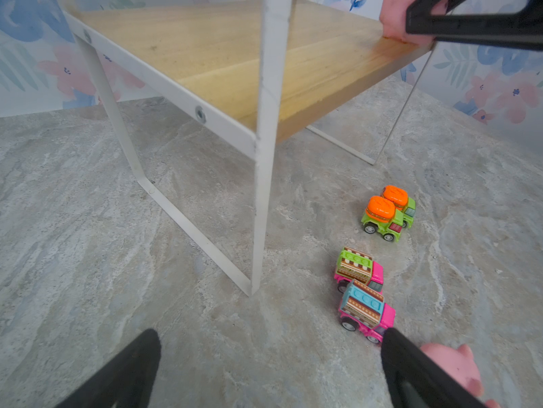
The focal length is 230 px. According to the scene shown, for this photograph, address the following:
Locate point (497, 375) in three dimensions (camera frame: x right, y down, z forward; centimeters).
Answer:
(19.7, 14.0, 19.6)

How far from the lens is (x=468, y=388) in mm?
167

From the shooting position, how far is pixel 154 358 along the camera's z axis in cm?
8.8

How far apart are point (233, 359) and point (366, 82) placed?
0.723 feet

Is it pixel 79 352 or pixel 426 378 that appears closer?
pixel 426 378

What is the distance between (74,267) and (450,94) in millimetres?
858

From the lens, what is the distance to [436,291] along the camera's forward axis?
24.2 centimetres

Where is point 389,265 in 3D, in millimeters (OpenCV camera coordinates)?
(132, 65, 256)

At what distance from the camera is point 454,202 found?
1.112ft

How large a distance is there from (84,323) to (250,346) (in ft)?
0.460

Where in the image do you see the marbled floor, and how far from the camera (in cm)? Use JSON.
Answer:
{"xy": [56, 229], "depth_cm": 24.1}

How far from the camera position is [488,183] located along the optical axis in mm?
378

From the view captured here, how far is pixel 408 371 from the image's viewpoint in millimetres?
75

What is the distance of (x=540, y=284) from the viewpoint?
0.859 feet

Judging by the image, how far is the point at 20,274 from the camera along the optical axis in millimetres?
207

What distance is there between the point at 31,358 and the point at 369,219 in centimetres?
32.9

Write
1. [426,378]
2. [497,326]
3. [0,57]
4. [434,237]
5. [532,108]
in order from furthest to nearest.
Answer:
1. [532,108]
2. [0,57]
3. [434,237]
4. [497,326]
5. [426,378]

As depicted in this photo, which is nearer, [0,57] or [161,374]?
[161,374]
